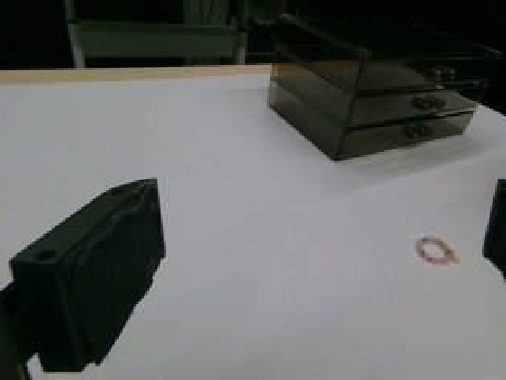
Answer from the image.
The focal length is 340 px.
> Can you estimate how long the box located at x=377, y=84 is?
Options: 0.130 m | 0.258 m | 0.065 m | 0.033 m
0.258 m
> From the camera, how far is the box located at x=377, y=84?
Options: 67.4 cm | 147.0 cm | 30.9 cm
30.9 cm
